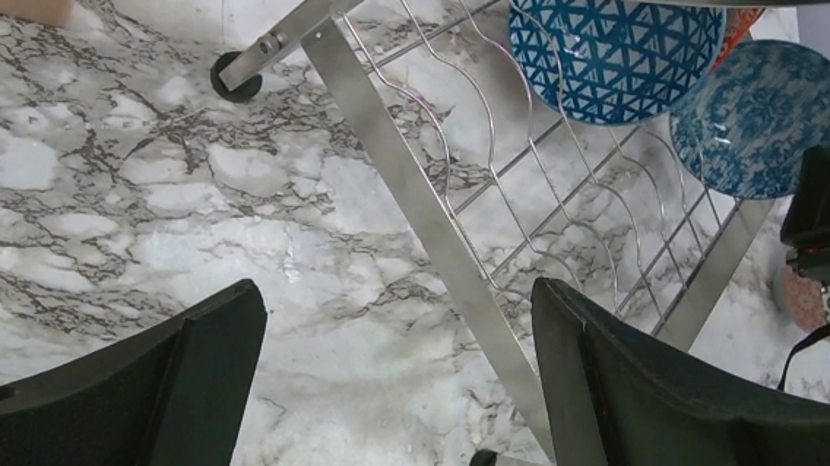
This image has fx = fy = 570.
In the pointing direction, the distance still to close between the jaws and the blue patterned bowl seen at column 778, row 101 is 10 in.
